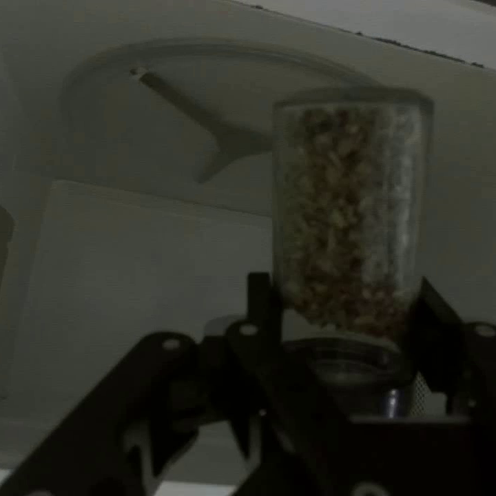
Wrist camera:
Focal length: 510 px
What does the spice bottle at <353, 213> measure across (m)? No need to be exact. Tell me briefly. Around 0.04 m across.
The spice bottle at <353, 213> — real length (m)? No need to be exact. Answer in a sentence. I'd say 0.08 m.
